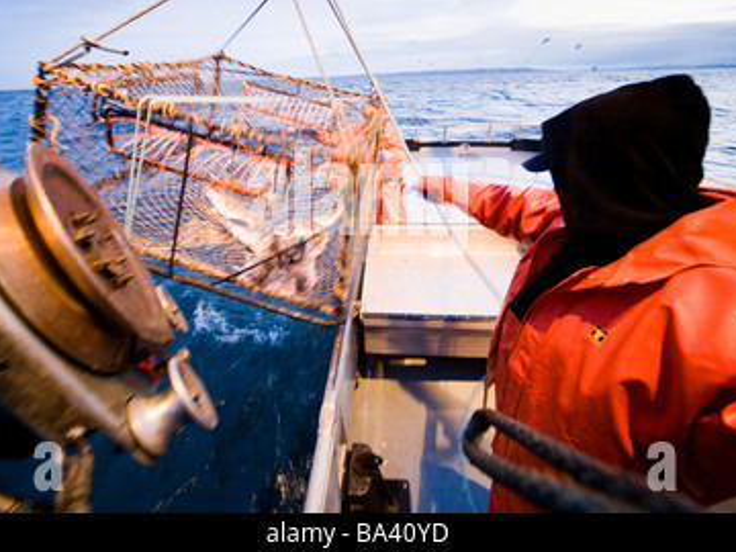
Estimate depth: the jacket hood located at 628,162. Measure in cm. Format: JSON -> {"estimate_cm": 61.1}
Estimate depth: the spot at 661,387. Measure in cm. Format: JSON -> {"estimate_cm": 56.7}
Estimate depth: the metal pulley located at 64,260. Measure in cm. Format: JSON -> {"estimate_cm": 54.0}
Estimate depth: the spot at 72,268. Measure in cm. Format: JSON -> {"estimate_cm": 53.7}
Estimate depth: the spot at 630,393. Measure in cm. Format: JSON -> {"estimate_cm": 58.7}
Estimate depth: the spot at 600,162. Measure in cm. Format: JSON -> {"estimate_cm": 63.8}
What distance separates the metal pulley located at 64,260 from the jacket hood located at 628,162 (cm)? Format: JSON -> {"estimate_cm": 87.6}
